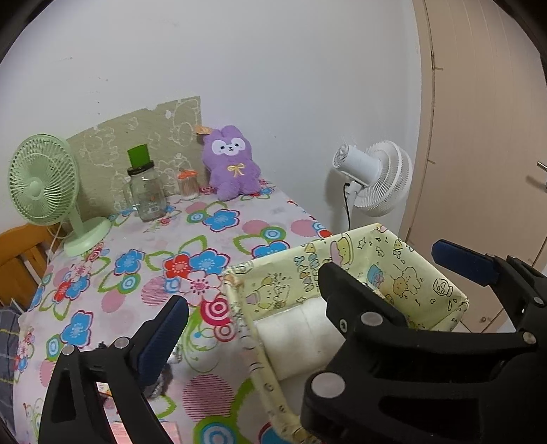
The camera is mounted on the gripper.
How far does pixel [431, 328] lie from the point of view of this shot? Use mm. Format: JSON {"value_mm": 168}
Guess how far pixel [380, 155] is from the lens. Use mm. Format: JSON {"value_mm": 689}
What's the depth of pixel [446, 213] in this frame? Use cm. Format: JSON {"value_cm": 86.3}
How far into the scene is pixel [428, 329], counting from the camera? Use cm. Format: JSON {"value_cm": 17.4}
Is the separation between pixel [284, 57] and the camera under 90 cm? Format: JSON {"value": true}
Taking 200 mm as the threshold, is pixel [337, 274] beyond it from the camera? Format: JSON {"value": false}
